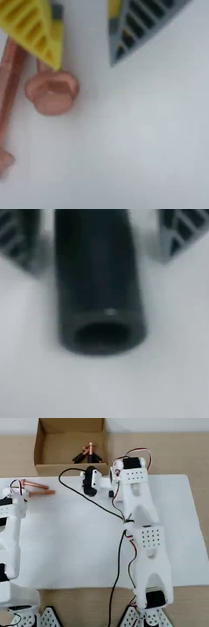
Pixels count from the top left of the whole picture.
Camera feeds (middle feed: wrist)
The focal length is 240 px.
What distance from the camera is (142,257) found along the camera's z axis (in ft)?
0.403

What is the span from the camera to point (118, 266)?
0.089 metres

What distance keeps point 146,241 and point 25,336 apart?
0.261 ft

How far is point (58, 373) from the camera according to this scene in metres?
0.133

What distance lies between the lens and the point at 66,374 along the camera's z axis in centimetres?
13.4

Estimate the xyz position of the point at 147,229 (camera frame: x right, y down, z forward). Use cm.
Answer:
(2.1, -4.1, 11.9)

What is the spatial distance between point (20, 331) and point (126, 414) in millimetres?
75

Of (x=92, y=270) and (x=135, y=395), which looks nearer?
(x=92, y=270)

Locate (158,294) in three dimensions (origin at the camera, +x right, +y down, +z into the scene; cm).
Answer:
(2.8, -0.9, 12.4)

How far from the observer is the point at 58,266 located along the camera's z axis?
9.7cm

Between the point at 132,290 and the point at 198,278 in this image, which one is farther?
the point at 198,278

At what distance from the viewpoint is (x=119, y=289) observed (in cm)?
8.7

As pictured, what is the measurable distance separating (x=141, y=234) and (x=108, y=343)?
5.6 cm

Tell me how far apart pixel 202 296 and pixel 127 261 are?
5.6cm

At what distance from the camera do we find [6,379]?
13.4 cm

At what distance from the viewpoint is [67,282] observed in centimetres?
9.0

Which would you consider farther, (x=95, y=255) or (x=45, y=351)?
(x=45, y=351)
